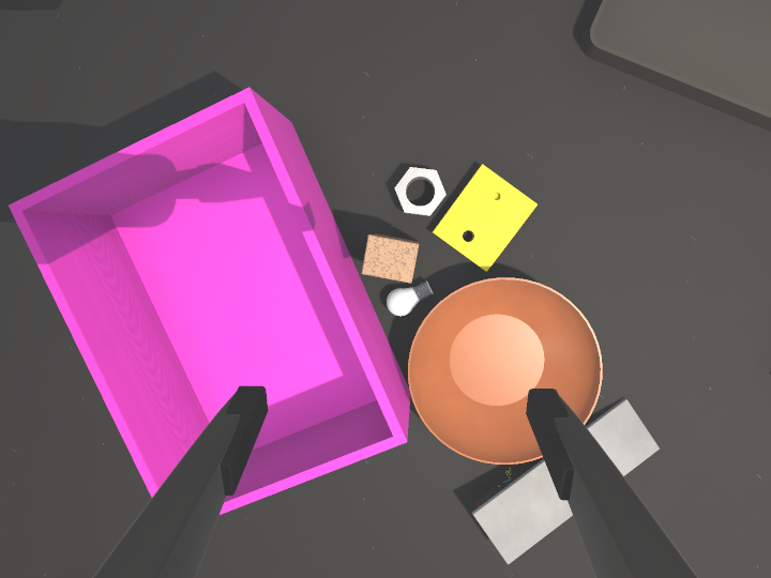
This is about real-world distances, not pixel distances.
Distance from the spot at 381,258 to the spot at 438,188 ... 93 mm
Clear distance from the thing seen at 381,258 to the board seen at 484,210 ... 14 mm
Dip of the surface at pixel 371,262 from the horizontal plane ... 0 deg
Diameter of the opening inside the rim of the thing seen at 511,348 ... 156 mm
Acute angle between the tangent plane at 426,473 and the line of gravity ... 90 deg
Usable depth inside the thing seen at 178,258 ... 105 mm
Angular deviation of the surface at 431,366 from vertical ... 47 deg
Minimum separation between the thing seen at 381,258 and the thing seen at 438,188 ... 23 mm
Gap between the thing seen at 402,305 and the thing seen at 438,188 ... 57 mm
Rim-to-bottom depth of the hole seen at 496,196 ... 5 mm
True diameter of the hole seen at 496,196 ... 7 mm
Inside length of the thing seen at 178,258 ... 254 mm
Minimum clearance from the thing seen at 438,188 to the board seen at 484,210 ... 9 mm
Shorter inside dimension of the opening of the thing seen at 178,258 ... 180 mm
